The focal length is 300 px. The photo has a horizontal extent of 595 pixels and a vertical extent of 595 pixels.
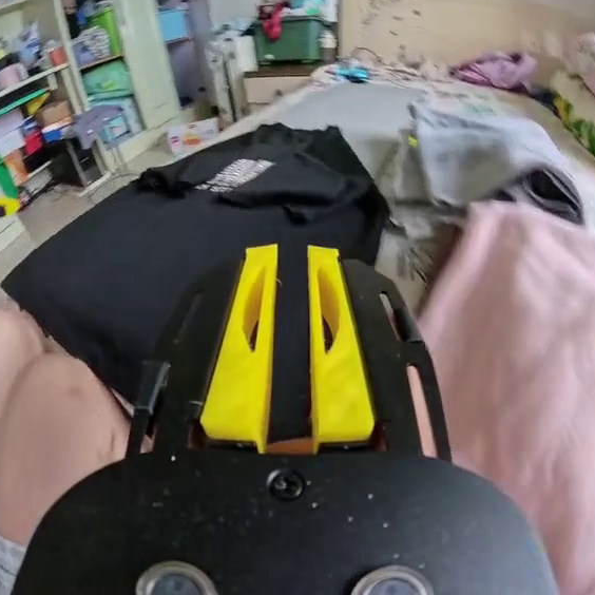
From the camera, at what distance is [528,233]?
0.851 ft

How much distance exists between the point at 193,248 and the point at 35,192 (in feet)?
9.053

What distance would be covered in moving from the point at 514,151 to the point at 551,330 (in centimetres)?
27.8

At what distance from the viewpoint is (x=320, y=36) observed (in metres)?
1.623

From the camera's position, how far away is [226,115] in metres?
2.133

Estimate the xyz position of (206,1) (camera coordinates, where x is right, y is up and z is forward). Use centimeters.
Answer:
(-83.5, 264.2, 174.5)

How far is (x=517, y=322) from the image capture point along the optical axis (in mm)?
215

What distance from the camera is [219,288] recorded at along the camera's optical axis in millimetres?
95

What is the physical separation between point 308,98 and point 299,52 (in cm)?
107.2

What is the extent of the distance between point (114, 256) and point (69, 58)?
225.5 cm

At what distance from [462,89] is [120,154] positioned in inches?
99.19

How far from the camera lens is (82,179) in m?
1.689

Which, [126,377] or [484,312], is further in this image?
[126,377]

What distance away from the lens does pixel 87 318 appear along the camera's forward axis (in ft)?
1.194

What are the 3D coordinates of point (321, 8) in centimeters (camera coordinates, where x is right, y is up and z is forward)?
(18.3, 200.9, 145.4)

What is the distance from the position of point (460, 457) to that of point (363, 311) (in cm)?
18.2

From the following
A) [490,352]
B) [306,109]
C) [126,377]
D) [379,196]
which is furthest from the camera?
[306,109]

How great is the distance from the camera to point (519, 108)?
1031 mm

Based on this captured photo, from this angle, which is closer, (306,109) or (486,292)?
(486,292)

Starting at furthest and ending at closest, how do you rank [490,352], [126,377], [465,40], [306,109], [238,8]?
1. [238,8]
2. [465,40]
3. [306,109]
4. [126,377]
5. [490,352]

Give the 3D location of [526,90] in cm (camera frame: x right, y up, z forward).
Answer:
(148.2, 124.3, 123.5)

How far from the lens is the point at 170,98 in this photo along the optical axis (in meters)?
2.219

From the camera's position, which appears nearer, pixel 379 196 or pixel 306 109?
pixel 379 196
